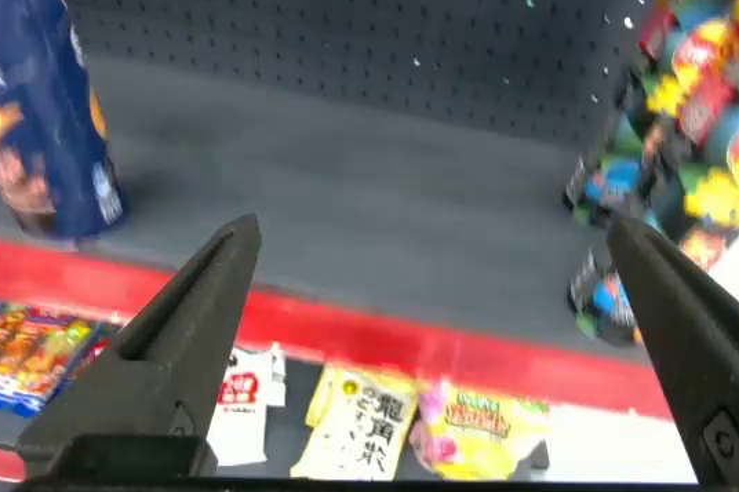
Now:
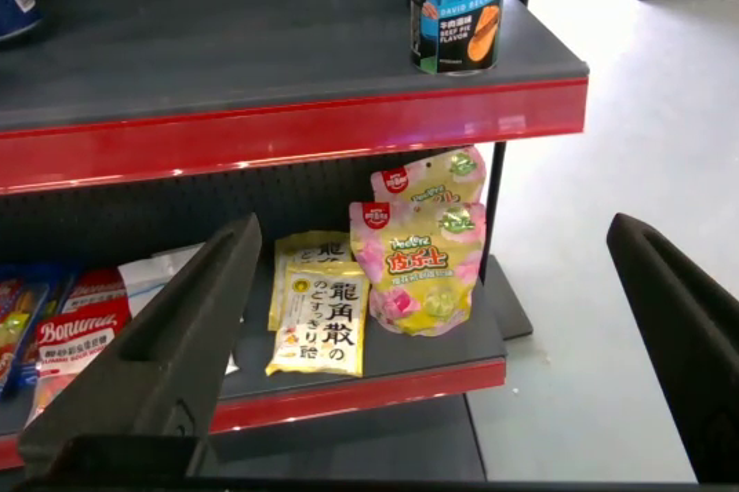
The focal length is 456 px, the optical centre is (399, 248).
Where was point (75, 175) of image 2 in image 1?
hidden
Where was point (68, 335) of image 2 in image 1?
hidden
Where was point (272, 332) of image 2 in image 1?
[308, 428]
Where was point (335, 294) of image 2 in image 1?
[380, 408]
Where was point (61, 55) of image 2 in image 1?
[229, 169]
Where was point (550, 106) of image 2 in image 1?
hidden
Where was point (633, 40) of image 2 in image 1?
hidden
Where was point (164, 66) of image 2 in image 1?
[324, 223]
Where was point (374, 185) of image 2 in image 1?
hidden
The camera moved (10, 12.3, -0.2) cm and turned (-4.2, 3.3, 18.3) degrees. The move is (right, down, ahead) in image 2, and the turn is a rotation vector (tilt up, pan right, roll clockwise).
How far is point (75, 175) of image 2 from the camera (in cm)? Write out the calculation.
Match in image 1: hidden, so can't triangulate
Depth by eye ≈ 31.0 cm
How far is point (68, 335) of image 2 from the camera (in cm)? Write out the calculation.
Match in image 1: hidden, so can't triangulate
Depth by eye ≈ 63.6 cm
